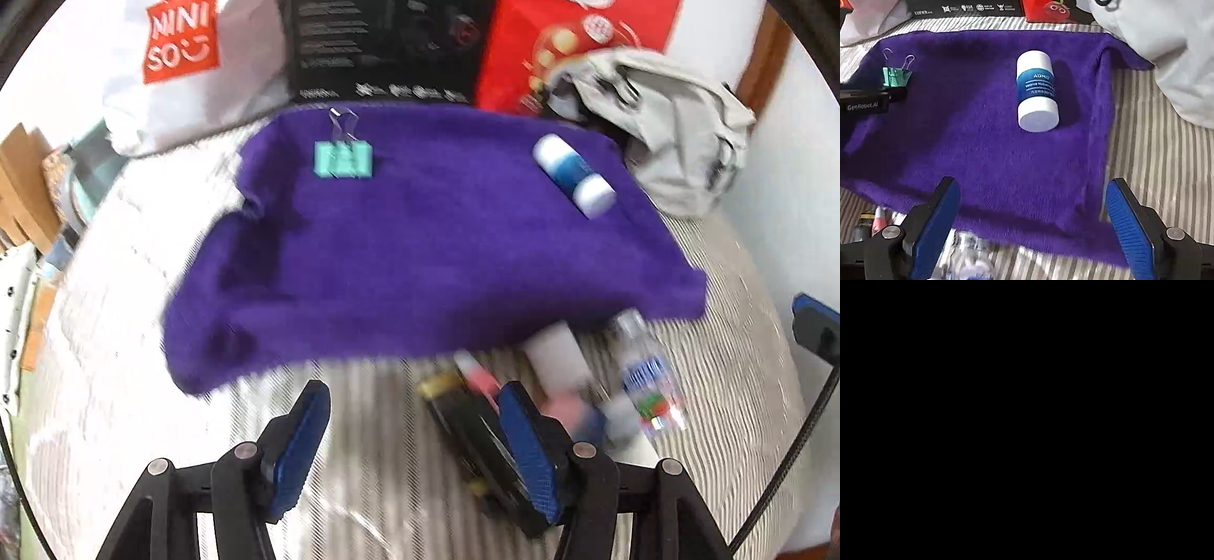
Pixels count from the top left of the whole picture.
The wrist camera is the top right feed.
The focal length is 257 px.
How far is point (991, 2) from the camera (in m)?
0.34
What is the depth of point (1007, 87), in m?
0.28
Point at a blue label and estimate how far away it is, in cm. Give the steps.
Position in the image: (1036, 92)
Edge pixels: (1017, 86), (1053, 83)
Apparent size = sqrt((1053 - 1017)^2 + (86 - 83)^2) = 36 px
True size: about 3.3 cm
Depth = focal length * true size / apparent size = 257 * 3.3 / 36 = 23.6 cm
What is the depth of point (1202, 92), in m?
0.17
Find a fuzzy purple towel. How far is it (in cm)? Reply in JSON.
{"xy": [987, 132], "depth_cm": 24.8}
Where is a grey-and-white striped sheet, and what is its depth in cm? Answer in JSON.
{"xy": [1196, 227], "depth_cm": 16.9}
